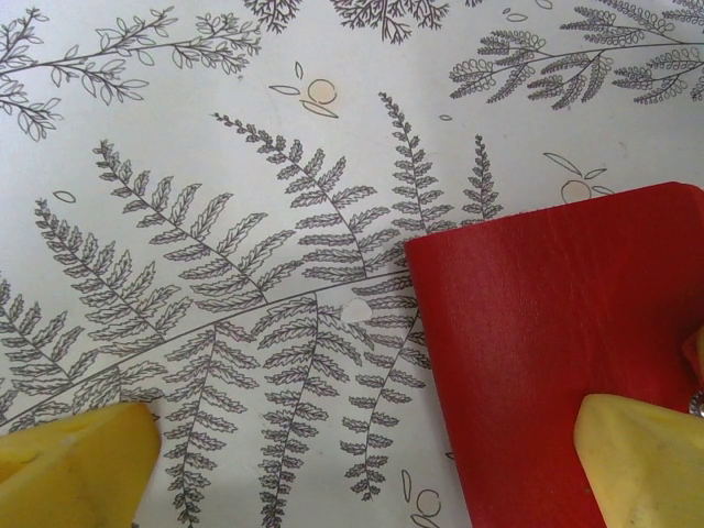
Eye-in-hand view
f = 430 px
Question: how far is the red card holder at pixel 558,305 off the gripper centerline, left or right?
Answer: 4.6 cm right

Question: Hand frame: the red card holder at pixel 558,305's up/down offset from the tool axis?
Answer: 2.0 cm up

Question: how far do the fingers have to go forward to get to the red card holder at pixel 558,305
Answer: about 1.7 cm

